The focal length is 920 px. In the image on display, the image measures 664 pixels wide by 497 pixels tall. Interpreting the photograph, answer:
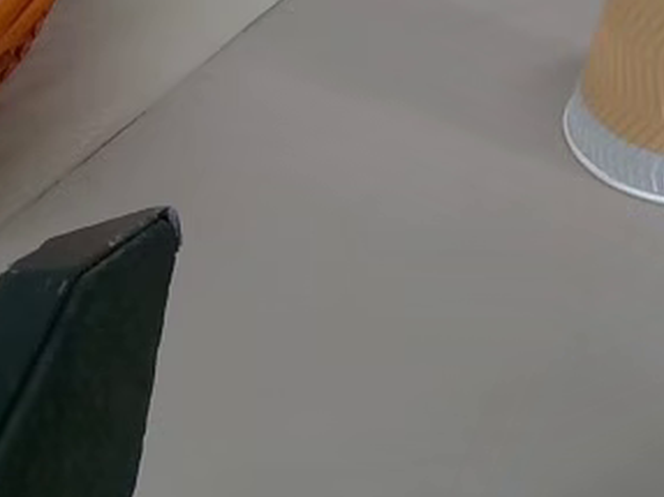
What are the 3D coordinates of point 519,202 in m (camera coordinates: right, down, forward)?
(0.061, -0.015, 0.292)

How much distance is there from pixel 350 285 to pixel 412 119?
3.06 inches

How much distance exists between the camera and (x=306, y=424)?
9.56 inches

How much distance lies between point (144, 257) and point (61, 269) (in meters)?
0.01

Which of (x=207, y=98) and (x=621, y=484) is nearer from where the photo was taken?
(x=621, y=484)

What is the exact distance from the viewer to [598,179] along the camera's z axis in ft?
0.98

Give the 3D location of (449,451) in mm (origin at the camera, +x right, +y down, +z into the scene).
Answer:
(30, 52, 236)

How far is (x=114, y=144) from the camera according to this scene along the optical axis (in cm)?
31.7

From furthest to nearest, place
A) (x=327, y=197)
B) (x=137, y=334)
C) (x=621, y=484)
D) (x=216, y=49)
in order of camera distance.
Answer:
(x=216, y=49), (x=327, y=197), (x=621, y=484), (x=137, y=334)

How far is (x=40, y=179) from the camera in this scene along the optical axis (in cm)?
30.6

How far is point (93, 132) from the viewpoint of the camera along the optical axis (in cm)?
32.0

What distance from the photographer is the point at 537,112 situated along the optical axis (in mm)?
321

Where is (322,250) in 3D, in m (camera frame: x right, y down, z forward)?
(-0.002, 0.000, 0.282)

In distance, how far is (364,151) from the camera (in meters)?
0.31

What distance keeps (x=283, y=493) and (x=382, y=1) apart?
216 mm

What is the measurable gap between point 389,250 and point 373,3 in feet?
0.44

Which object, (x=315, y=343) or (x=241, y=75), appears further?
(x=241, y=75)

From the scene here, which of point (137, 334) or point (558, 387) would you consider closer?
point (137, 334)

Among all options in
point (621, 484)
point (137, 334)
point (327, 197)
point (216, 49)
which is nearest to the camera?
point (137, 334)

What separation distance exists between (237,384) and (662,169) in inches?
5.81

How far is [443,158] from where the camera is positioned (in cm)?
30.6

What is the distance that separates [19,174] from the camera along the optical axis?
307mm

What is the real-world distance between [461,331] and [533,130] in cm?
9.1
